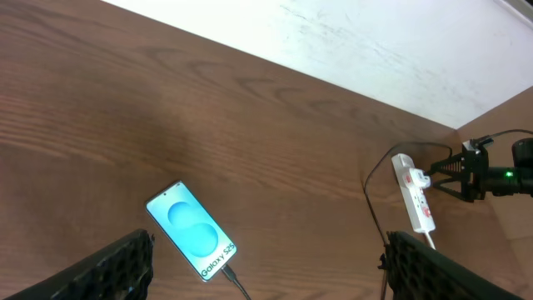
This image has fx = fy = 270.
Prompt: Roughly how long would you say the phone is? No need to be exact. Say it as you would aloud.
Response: Fourteen centimetres.

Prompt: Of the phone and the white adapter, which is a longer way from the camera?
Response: The white adapter.

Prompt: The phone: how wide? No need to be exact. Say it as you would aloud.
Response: Seven centimetres.

